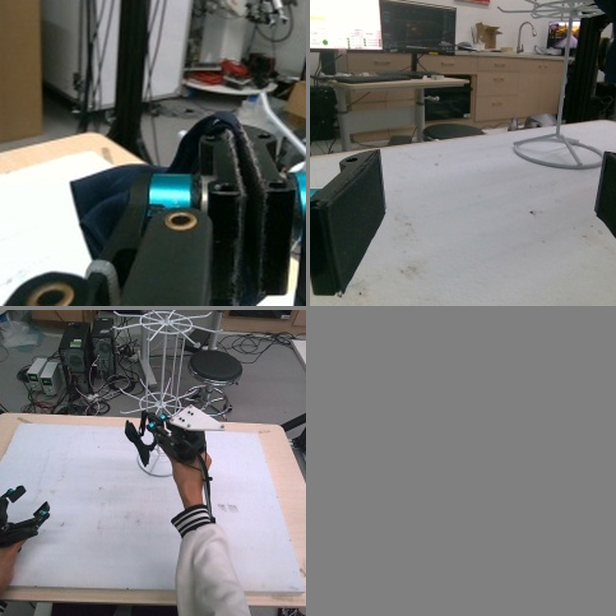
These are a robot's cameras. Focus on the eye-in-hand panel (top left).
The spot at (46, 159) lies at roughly 61.9 cm from the camera.
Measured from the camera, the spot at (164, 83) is 265.7 cm away.
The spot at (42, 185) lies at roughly 53.6 cm from the camera.
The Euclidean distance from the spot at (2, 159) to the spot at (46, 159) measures 6.3 cm.
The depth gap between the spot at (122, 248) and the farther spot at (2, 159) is 53.6 cm.
